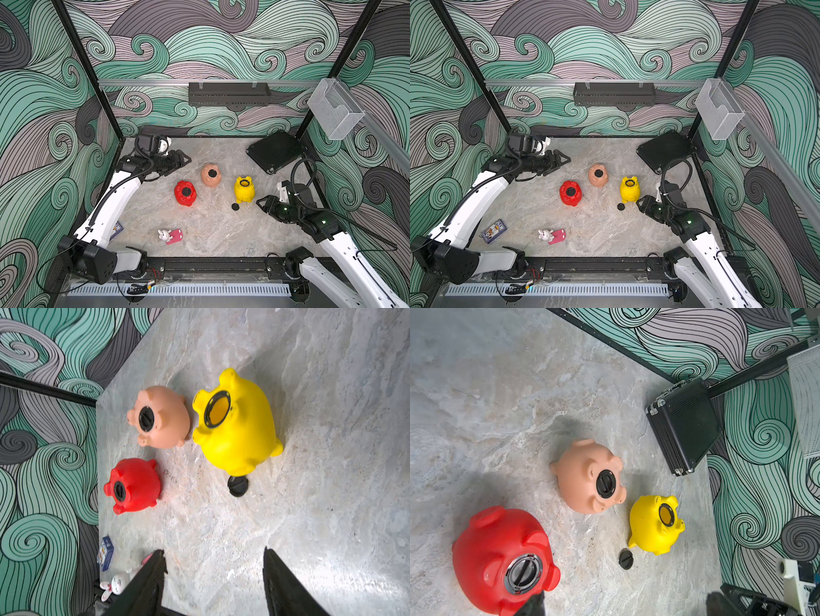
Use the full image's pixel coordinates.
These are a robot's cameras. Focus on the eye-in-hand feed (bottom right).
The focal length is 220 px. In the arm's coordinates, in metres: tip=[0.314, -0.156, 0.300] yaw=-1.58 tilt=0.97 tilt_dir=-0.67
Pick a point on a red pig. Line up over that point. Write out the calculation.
Red pig: at (495, 547)
Where the gripper would land: (506, 561)
Gap right in the picture: about -0.012 m
Gap up in the picture: about 0.014 m
Picture right, in the arm's axes = (cos(yaw), sin(yaw)) = (cos(-1.58), sin(-1.58)) = (-0.009, -1.000)
Picture up, in the arm's axes = (-sin(yaw), cos(yaw)) = (1.000, -0.009)
Move = gap right * picture right + gap up * picture up = -0.012 * (-0.009, -1.000) + 0.014 * (1.000, -0.009) = (0.014, 0.012) m
Target = tip + move = (0.314, -0.156) + (0.014, 0.012) = (0.328, -0.144) m
Distance to move = sqrt(0.014^2 + 0.012^2) = 0.018 m
Lined up before moving (within 0.02 m)? 0.018 < 0.02, so yes
